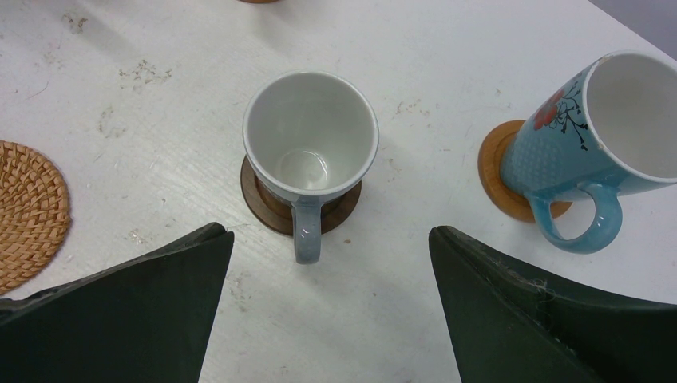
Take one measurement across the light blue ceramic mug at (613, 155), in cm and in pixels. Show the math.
Actual size: about 7.3 cm
Edges: (556, 92), (645, 190)
Size in the image = sqrt((645 - 556)^2 + (190 - 92)^2) = 132 px
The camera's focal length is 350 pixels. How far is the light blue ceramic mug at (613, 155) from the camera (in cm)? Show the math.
Distance from the camera = focal length * actual size / size in the image = 350 * 7.3 / 132 = 19.4 cm
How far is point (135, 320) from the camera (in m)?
0.08
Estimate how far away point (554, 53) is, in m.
0.34
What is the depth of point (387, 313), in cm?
24.8
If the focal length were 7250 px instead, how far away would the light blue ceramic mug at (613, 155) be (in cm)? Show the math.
Distance from the camera = focal length * actual size / size in the image = 7250 * 7.3 / 132 = 400.9 cm
